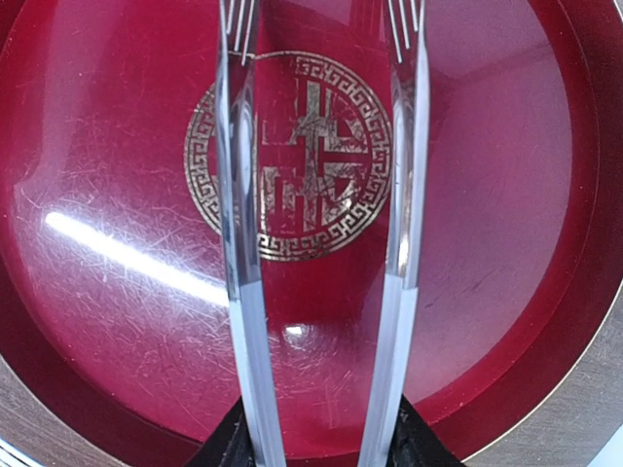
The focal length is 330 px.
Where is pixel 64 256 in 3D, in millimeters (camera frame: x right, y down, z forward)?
(-101, 10, 106)

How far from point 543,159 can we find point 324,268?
9.9cm

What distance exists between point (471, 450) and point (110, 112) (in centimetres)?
20.6

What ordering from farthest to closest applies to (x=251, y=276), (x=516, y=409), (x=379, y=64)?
(x=516, y=409)
(x=379, y=64)
(x=251, y=276)

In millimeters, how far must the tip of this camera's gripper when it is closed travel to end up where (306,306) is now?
37

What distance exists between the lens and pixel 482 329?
127mm

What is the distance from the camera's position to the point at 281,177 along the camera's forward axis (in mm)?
106

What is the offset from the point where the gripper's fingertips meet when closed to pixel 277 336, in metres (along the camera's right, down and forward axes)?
(-0.016, -0.015, 0.028)

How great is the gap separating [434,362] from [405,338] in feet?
0.240

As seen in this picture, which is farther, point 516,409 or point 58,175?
point 516,409

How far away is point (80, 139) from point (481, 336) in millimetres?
181

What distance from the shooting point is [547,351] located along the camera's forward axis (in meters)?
0.122

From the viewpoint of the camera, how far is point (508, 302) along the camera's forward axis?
0.408 feet

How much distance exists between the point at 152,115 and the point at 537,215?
0.152 metres

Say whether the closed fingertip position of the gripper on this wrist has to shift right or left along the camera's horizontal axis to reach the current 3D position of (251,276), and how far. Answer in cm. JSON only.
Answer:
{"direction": "left", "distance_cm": 1.7}

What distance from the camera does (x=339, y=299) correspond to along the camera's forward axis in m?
0.117

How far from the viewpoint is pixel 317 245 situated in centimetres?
11.2

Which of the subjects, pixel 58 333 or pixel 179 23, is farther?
pixel 58 333

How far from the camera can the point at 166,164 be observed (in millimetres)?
102

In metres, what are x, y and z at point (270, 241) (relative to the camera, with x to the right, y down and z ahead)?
(-0.016, 0.004, 0.110)

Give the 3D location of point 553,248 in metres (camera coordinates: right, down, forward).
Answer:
(0.105, 0.008, 0.120)

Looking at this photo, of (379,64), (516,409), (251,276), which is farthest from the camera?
(516,409)

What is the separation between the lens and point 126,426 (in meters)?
0.118

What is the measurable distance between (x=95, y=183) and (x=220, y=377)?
0.091 metres

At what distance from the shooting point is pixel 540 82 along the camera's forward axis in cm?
10.3

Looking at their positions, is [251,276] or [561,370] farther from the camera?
[561,370]

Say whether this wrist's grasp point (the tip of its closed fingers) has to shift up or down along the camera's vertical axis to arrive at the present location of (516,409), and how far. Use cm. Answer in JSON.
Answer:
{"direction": "down", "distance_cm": 2.9}
